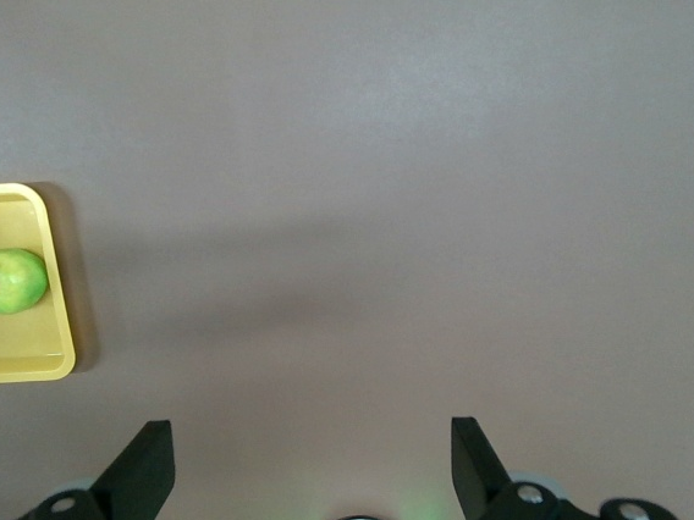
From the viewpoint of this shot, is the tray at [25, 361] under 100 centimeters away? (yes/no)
yes
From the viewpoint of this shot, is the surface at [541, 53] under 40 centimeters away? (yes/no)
no
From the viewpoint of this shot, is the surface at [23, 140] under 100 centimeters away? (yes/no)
yes
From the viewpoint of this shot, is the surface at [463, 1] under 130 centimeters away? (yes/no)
yes
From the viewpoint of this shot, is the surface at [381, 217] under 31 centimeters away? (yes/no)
no
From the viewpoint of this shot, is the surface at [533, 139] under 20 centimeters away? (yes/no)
no
